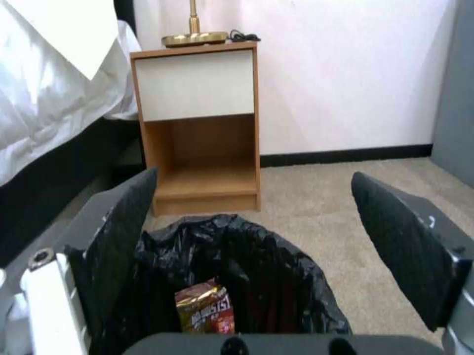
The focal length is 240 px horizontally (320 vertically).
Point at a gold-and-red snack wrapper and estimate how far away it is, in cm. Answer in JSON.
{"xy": [204, 306], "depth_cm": 32.2}
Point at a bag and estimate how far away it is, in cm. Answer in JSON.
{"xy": [276, 275], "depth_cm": 30.1}
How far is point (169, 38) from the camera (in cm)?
77.2
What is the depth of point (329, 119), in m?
1.111
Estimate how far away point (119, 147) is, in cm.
81.8
